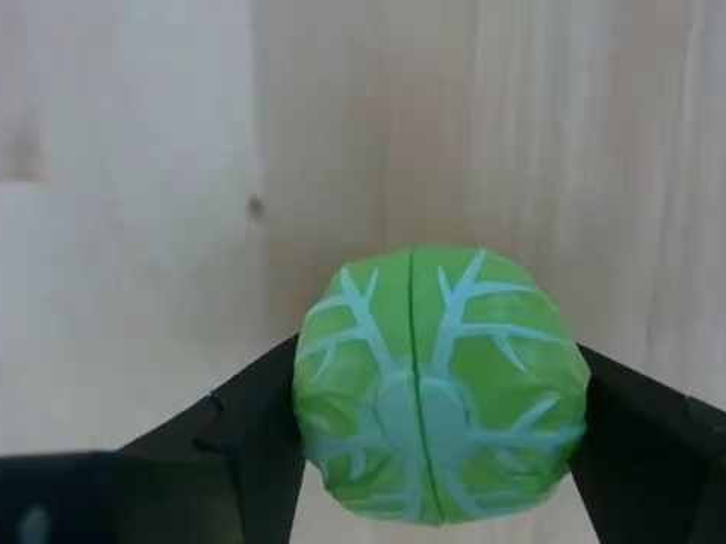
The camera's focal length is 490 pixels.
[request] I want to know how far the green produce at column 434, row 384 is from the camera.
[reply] I'd say 7.4 cm.
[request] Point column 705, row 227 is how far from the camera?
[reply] Close to 10.9 cm.
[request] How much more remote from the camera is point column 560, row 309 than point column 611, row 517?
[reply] My estimate is 3.7 cm.
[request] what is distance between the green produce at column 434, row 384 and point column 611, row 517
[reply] 3.8 cm
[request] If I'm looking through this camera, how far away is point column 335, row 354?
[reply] Depth: 7.9 cm.
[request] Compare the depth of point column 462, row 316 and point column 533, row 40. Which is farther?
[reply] Point column 533, row 40 is more distant.
